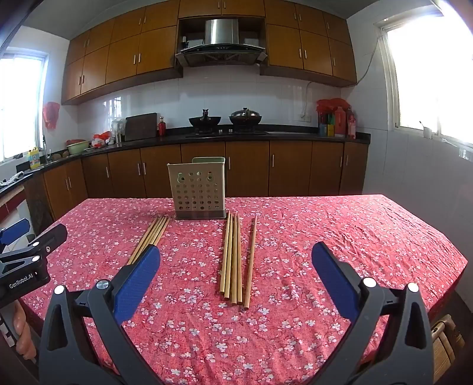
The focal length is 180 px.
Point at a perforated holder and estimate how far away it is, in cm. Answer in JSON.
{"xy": [197, 183], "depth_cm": 41.0}
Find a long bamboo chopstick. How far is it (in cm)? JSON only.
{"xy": [253, 238], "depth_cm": 35.7}
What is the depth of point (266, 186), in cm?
162.5
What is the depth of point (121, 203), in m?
0.528
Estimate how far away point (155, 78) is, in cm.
156.9
